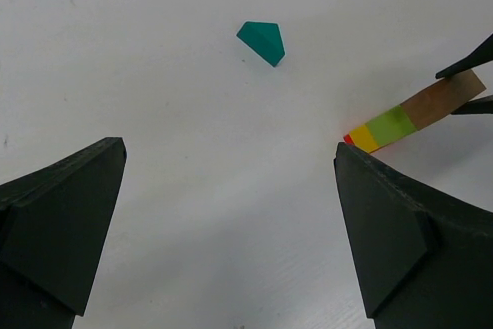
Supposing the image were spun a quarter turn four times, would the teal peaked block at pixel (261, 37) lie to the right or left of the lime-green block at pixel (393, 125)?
Left

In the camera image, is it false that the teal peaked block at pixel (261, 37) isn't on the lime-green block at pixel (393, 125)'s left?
Yes

